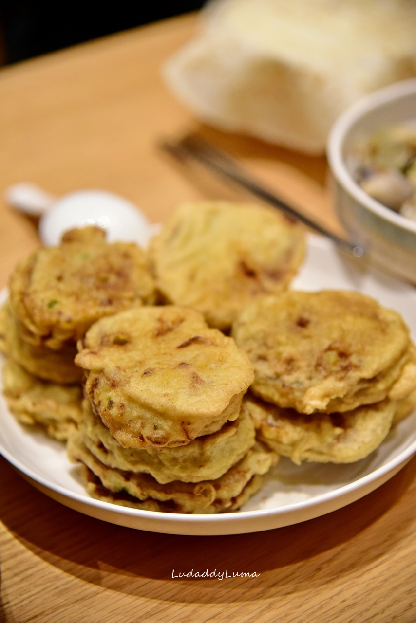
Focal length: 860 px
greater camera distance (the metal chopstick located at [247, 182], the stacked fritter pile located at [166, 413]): metal chopstick
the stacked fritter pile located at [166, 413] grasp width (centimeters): 7.5
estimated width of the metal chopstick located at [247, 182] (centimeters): 0.7
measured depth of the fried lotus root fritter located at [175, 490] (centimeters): 29.8
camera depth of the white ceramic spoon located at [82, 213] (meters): 0.423
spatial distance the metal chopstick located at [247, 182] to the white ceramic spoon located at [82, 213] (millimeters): 96
